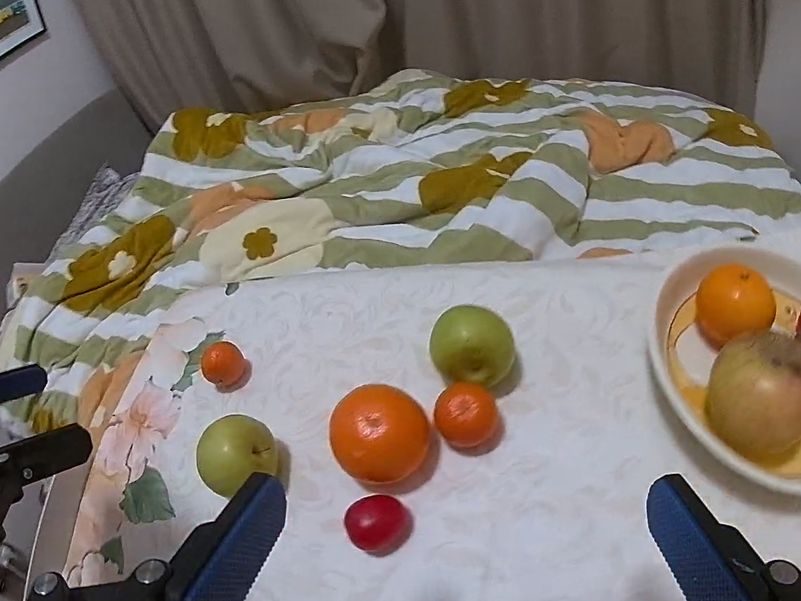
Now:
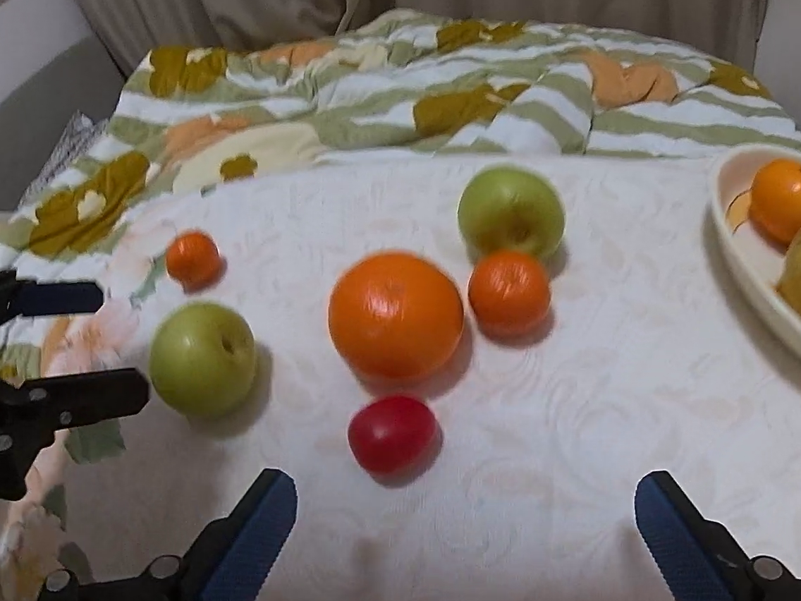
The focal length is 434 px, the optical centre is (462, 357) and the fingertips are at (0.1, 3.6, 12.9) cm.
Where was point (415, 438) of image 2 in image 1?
[393, 524]
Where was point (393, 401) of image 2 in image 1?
[376, 498]
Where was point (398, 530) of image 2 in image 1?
[379, 587]
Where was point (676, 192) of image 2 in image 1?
[630, 299]
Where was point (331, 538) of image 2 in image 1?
[330, 591]
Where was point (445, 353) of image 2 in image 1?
[415, 462]
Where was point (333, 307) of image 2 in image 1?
[332, 426]
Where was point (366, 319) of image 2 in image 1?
[355, 441]
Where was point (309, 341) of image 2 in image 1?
[317, 444]
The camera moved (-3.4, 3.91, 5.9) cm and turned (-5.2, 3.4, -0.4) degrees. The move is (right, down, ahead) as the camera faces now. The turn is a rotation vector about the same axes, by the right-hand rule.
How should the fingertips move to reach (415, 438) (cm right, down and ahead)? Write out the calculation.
In image 1: (393, 524)
Lens distortion: too large to triangulate
Depth by eye ≈ 15.9 cm
Right of the camera = (x - centre x) × depth / focal length = (415 - 462) × 15.9 / 434 = -1.7 cm
Down from the camera = (y - centre y) × depth / focal length = (438 - 357) × 15.9 / 434 = 3.0 cm
From the fingertips = (right, down, depth) - fingertips = (-1.7, 3.0, 15.9) - (0.1, 3.6, 12.9) = (-1.8, -0.6, 3.0) cm
Between the fingers? no
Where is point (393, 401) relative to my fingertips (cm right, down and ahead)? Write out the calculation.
In image 1: (376, 498)
Lens distortion: too large to triangulate
Depth by eye ≈ 16.5 cm
Right of the camera = (x - centre x) × depth / focal length = (393 - 462) × 16.5 / 434 = -2.6 cm
Down from the camera = (y - centre y) × depth / focal length = (401 - 357) × 16.5 / 434 = 1.7 cm
From the fingertips = (right, down, depth) - fingertips = (-2.6, 1.7, 16.5) - (0.1, 3.6, 12.9) = (-2.7, -1.9, 3.6) cm
Between the fingers? no
